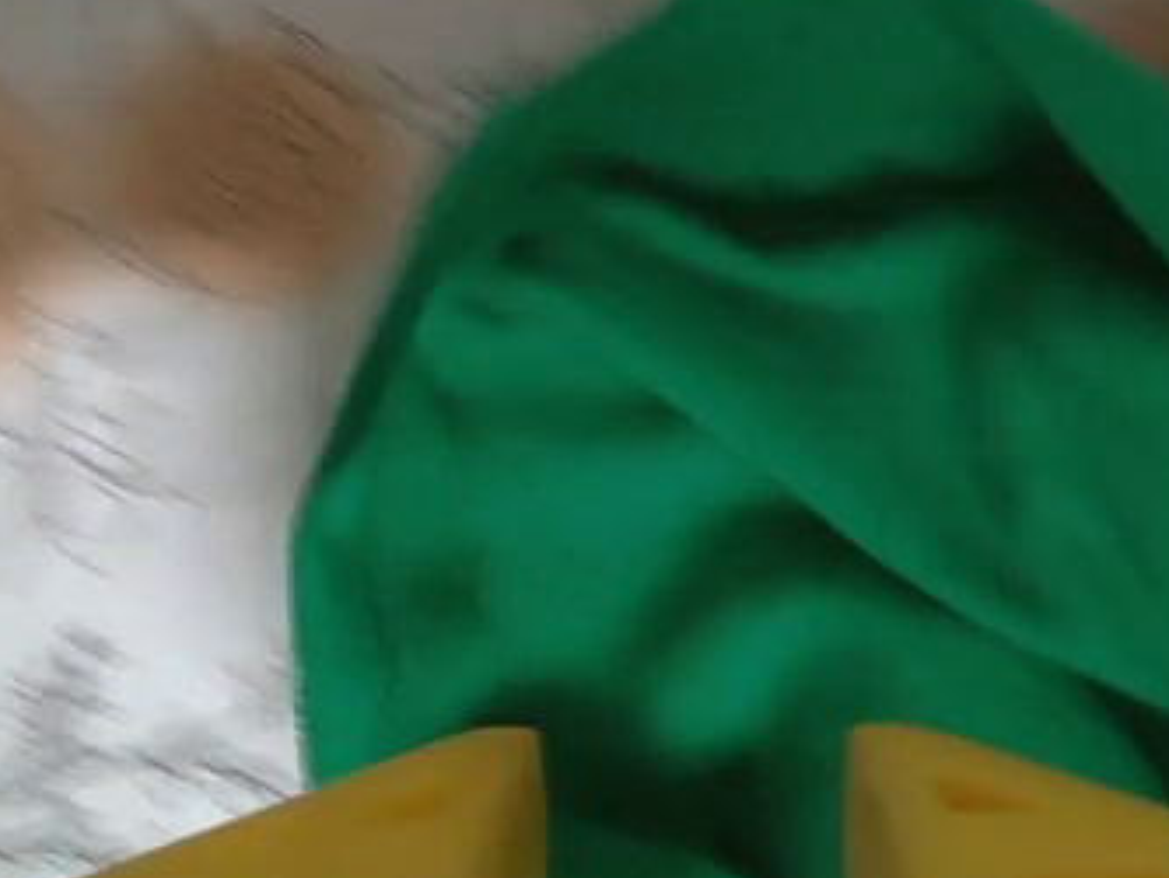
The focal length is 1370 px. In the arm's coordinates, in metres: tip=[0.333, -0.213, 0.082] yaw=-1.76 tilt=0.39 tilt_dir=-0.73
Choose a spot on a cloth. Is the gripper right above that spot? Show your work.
Cloth: pixel (1111, 393)
Spot straight below the gripper: (593, 560)
Error right in the picture ~ 0.051 m
Error up in the picture ~ 0.018 m
Picture right, in the arm's axes = (cos(yaw), sin(yaw)) = (cos(-1.76), sin(-1.76)) = (-0.188, -0.982)
Picture up, in the arm's axes = (-sin(yaw), cos(yaw)) = (0.982, -0.188)
Move = error right * picture right + error up * picture up = 0.051 * (-0.188, -0.982) + 0.018 * (0.982, -0.188) = (0.008, -0.053) m
New position = tip + move = (0.333, -0.213) + (0.008, -0.053) = (0.341, -0.266) m
Length of the move = sqrt(0.008**2 + (-0.053)**2) = 0.054 m
Lined up (within 0.02 m)? 0.054 >= 0.02, so no
